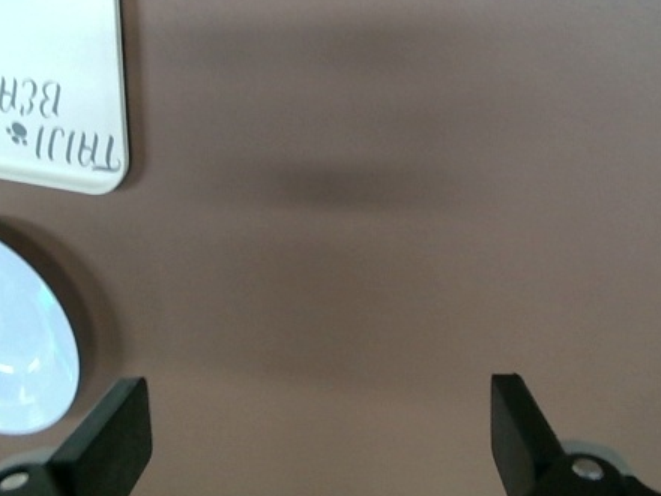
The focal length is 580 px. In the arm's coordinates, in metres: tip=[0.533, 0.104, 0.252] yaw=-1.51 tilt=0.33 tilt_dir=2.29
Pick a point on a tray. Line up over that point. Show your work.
Tray: at (2, 62)
Going straight down, the gripper lands at: (437, 148)
Gap right in the picture ≈ -0.346 m
Gap up in the picture ≈ 0.053 m
Picture right, in the arm's axes = (cos(yaw), sin(yaw)) = (cos(-1.51), sin(-1.51)) = (0.061, -0.998)
Picture up, in the arm's axes = (-sin(yaw), cos(yaw)) = (0.998, 0.061)
Move = gap right · picture right + gap up · picture up = -0.346 · (0.061, -0.998) + 0.053 · (0.998, 0.061) = (0.032, 0.349) m
Goal = tip + move = (0.533, 0.104) + (0.032, 0.349) = (0.565, 0.453) m
Distance to move = √(0.032² + 0.349²) = 0.350 m
Lined up before the move (within 0.02 m)? 0.350 ≥ 0.02, so no
